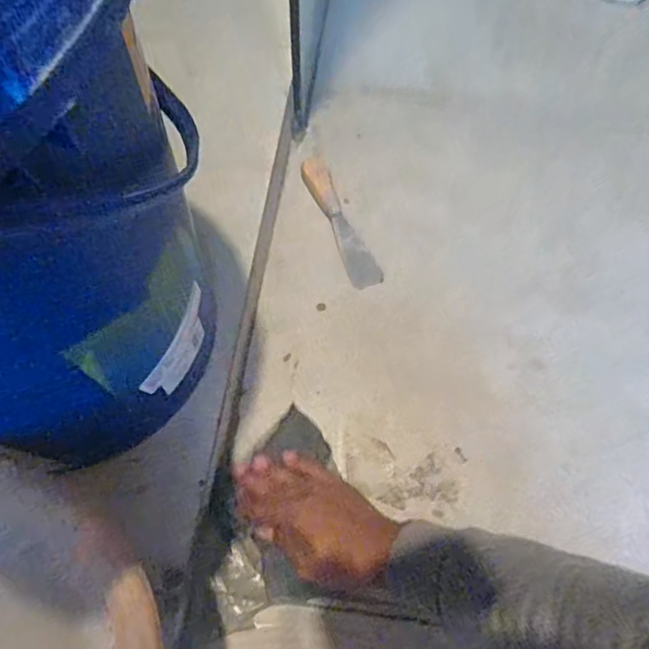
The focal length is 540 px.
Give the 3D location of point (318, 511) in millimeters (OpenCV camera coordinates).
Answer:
(-5, 156, 448)

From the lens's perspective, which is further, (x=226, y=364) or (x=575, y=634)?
(x=226, y=364)

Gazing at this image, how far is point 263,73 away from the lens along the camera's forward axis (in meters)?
0.671

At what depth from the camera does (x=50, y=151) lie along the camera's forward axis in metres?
0.301

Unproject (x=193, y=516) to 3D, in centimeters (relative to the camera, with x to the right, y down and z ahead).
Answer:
(-10.7, 15.6, 43.8)

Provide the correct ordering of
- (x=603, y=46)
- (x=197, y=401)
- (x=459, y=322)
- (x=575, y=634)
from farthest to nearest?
1. (x=603, y=46)
2. (x=459, y=322)
3. (x=197, y=401)
4. (x=575, y=634)

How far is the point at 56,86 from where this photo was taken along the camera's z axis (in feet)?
0.956

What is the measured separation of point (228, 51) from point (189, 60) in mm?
50

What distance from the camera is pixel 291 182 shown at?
649 mm

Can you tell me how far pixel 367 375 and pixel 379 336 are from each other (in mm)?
45

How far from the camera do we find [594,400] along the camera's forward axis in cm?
56.0

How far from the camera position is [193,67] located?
64.8cm

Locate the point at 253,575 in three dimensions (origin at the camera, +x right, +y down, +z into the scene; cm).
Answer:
(-6.2, 22.1, 47.3)

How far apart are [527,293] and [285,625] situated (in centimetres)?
41.3

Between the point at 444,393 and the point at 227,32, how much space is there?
493 mm

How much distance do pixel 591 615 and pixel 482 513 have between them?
0.670 feet

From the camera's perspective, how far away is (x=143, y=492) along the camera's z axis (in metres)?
0.415

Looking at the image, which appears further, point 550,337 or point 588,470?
point 550,337

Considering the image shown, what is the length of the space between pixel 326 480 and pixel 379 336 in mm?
163

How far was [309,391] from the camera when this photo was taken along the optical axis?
0.543 m

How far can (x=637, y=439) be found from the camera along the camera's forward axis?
0.543 meters

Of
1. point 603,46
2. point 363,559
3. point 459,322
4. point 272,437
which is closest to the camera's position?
point 363,559
